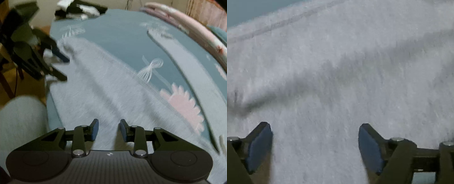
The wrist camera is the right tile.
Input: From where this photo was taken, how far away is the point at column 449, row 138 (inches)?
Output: Depth: 6.2 in.
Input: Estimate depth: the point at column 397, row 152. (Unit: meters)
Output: Approximately 0.097 m.
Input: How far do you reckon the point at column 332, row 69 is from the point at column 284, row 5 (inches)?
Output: ~3.6 in
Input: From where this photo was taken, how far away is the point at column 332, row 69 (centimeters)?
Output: Depth: 17.7 cm.
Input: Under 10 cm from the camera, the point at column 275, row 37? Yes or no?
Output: no
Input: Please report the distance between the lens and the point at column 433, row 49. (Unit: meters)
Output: I'd estimate 0.200 m.
